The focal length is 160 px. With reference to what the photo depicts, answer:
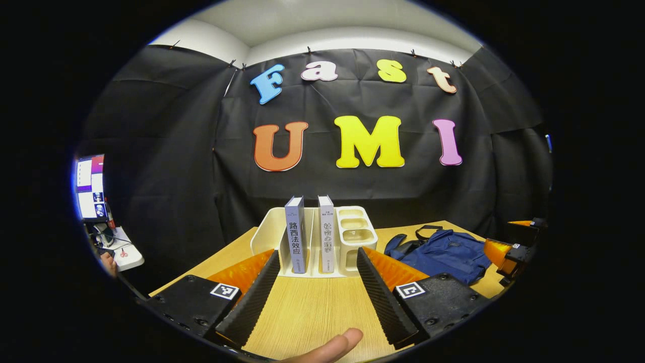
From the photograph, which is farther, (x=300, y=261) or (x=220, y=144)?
(x=220, y=144)

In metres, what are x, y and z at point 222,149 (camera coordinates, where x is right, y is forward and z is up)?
(-0.566, 0.765, 0.218)

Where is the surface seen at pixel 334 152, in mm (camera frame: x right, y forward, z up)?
(64, 751, 173)

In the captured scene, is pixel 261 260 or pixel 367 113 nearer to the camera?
pixel 261 260

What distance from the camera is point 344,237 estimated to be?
1.361 feet

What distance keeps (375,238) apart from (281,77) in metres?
1.065

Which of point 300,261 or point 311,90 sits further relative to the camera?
point 311,90

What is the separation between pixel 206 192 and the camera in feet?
2.359

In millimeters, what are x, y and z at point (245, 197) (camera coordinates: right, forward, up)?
(-410, 788, -85)

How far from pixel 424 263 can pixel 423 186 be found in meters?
0.454

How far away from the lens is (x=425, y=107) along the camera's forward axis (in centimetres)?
63.4

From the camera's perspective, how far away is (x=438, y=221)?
0.684 m

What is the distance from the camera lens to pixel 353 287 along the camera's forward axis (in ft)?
1.066

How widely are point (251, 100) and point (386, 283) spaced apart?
41.93 inches

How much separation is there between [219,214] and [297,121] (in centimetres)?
74.1

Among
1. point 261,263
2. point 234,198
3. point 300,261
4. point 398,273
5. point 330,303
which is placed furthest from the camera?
point 234,198

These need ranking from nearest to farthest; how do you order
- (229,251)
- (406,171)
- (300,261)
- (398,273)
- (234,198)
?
(398,273), (300,261), (229,251), (406,171), (234,198)

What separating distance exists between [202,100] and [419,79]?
132.2cm

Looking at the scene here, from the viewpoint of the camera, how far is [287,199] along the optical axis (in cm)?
75.8

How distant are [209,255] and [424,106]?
154.6 centimetres

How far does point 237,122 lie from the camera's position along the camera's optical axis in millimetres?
771

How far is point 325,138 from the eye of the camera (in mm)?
757

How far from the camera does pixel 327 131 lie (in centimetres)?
75.6
